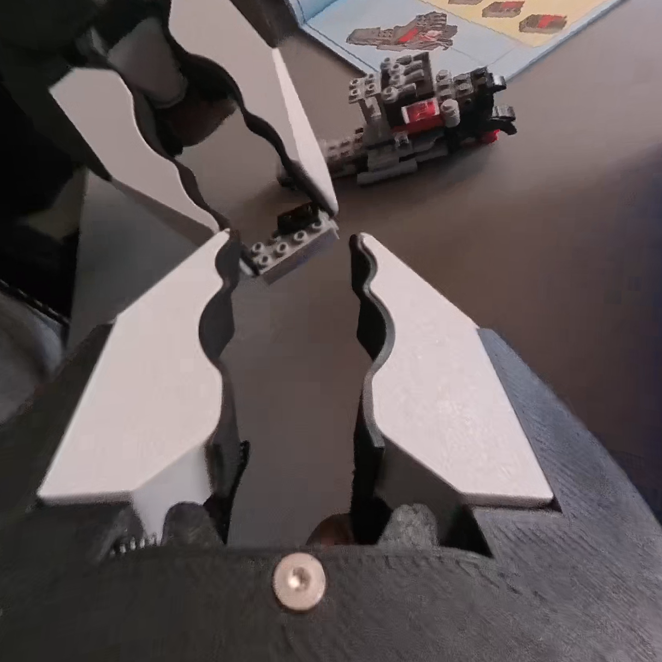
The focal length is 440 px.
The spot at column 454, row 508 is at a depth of 69 millimetres.
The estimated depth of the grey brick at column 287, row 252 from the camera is 162 millimetres.
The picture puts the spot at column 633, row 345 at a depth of 164 millimetres.
